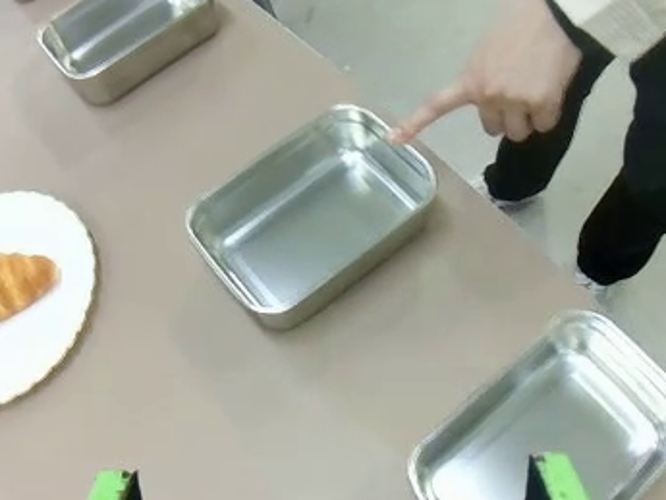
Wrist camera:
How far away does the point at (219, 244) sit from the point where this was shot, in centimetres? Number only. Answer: 58.9
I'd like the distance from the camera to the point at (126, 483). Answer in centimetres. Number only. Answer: 12.7
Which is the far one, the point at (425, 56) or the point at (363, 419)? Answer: point at (425, 56)
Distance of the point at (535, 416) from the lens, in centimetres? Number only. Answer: 49.5
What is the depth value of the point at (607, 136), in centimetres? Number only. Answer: 171.2
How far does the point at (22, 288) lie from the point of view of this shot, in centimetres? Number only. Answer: 57.5
